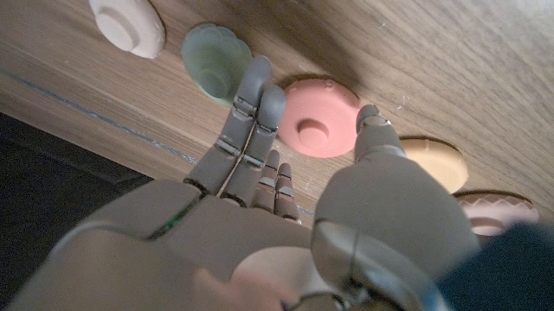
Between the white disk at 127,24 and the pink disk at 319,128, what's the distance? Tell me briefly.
Best guess: 15.8 cm.
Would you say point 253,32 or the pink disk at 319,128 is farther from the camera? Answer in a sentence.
It's the pink disk at 319,128.
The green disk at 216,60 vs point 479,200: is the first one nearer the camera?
yes
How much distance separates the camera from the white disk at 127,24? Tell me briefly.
Depth: 13.8 cm.
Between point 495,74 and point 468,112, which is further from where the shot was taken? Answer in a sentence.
Point 468,112 sits farther back.
